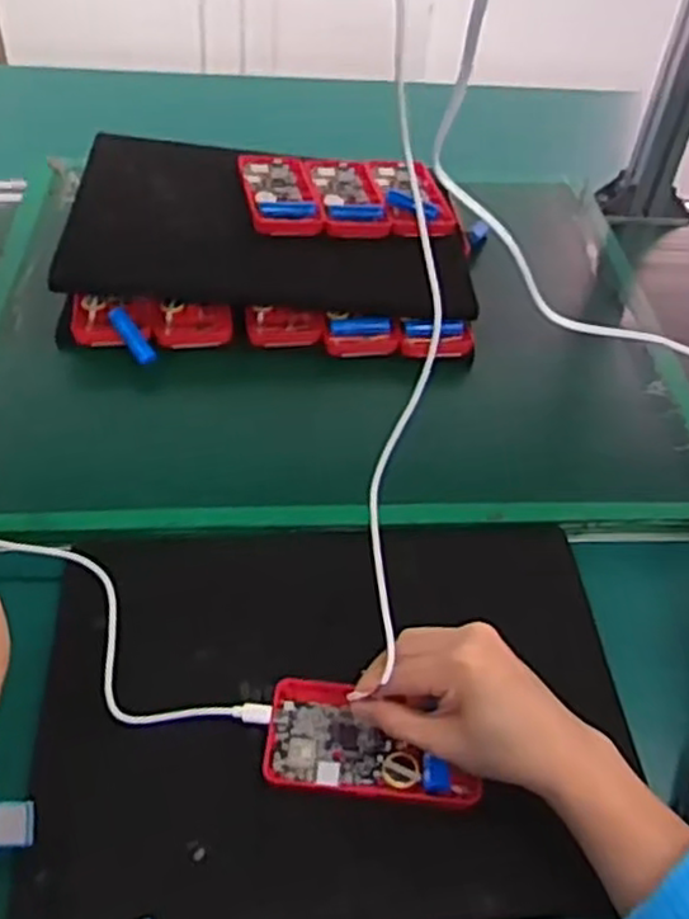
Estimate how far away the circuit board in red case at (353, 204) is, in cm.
81.1
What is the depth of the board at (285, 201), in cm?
80.4
